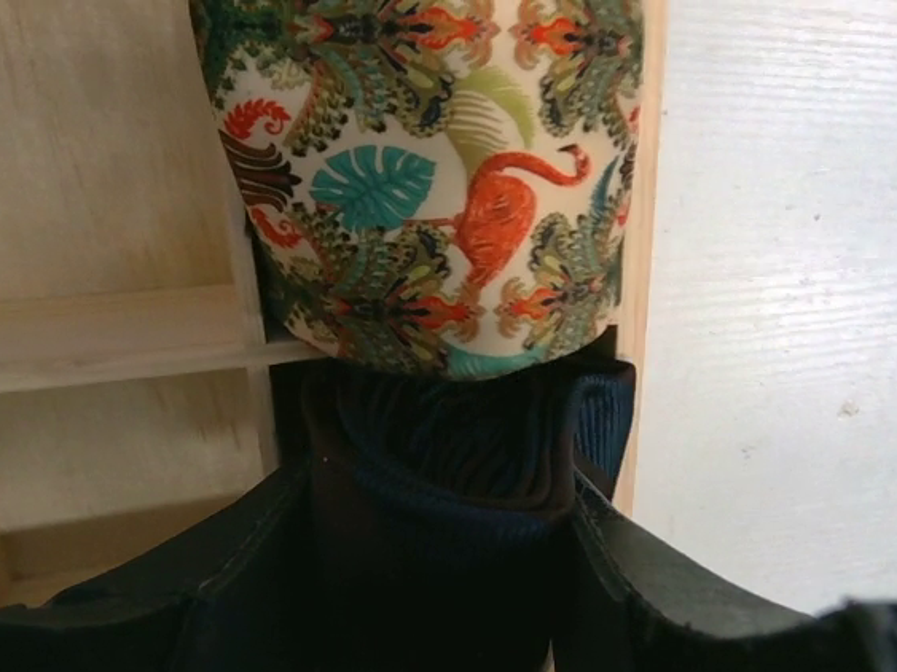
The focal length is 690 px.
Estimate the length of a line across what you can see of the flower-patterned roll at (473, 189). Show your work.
Real span: about 5.8 cm
Edges: (239, 189), (630, 189)
Apparent span = 630 - 239 = 391 px
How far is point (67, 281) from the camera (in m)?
0.161
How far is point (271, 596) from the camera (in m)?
0.094
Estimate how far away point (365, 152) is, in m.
0.092
